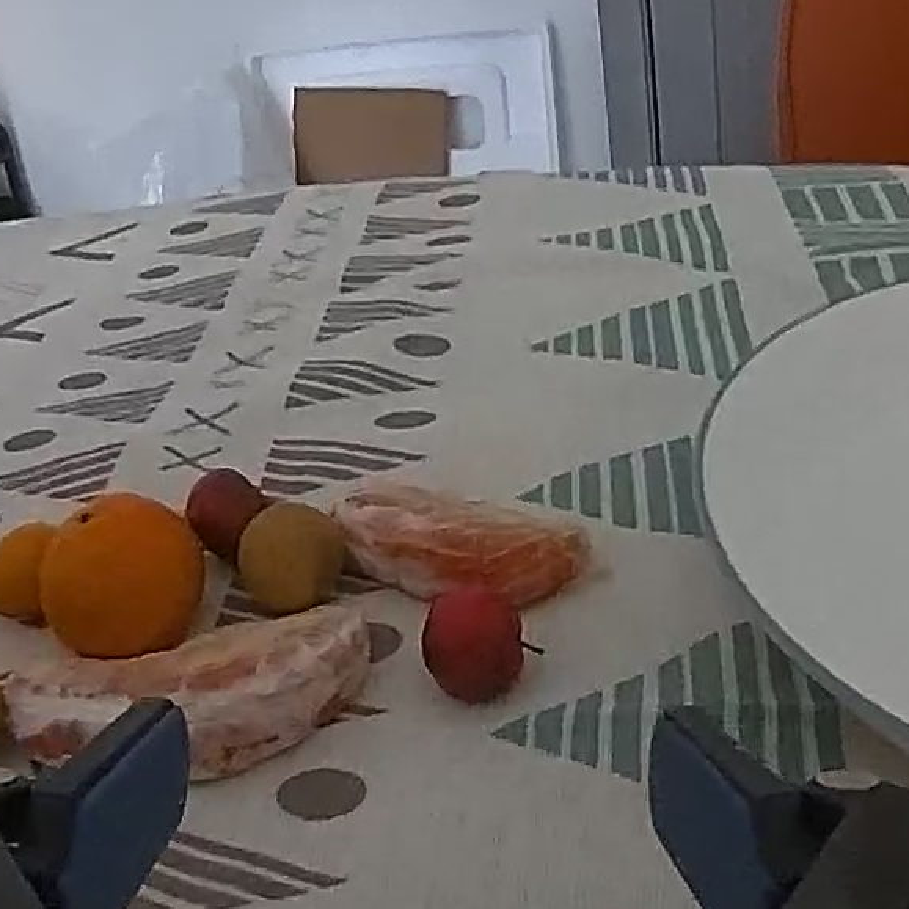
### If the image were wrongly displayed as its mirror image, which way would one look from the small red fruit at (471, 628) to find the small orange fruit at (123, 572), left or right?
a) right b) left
a

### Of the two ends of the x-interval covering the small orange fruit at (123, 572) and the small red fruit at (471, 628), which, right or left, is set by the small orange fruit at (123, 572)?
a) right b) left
b

